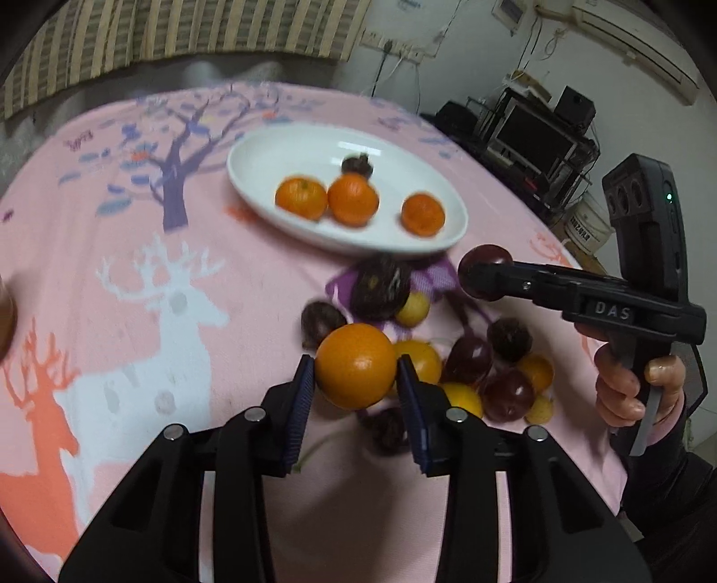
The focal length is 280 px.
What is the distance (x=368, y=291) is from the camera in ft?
0.583

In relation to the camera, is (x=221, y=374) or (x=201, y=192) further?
(x=201, y=192)

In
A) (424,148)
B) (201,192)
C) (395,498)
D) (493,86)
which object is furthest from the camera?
(493,86)

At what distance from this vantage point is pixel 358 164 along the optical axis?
11.36 inches

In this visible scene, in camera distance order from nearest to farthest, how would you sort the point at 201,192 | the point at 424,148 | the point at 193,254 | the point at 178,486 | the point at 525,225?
1. the point at 178,486
2. the point at 193,254
3. the point at 201,192
4. the point at 525,225
5. the point at 424,148

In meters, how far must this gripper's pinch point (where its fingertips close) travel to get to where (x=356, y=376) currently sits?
0.027

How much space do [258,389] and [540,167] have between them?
156.1 centimetres

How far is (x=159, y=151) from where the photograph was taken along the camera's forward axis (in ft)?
0.806

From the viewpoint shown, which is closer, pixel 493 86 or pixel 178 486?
pixel 178 486

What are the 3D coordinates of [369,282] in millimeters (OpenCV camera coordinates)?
(9, -8, 179)

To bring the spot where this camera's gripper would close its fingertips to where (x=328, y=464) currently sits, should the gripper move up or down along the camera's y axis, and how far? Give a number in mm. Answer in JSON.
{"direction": "down", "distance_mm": 52}

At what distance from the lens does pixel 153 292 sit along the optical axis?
14.9cm

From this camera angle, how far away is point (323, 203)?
211 mm

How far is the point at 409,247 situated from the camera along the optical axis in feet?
0.632

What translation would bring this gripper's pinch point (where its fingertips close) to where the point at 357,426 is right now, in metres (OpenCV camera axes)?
(0.002, 0.038, 0.011)

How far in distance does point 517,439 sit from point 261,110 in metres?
0.527

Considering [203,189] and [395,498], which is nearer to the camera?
[395,498]

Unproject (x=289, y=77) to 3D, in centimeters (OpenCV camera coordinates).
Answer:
(-25.6, -84.8, 80.8)

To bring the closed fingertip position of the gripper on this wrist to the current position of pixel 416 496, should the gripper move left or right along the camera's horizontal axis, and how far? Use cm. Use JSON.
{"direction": "right", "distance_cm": 3.5}

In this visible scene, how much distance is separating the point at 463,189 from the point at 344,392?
0.390 meters

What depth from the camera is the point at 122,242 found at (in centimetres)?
16.1

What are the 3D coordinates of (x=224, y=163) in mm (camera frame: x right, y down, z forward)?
(-147, -149, 261)

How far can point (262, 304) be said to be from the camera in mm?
172

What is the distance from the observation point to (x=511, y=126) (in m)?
1.151

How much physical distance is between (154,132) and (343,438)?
0.447 m

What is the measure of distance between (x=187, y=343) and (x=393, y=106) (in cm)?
76.5

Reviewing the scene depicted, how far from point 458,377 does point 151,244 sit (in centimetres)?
23.7
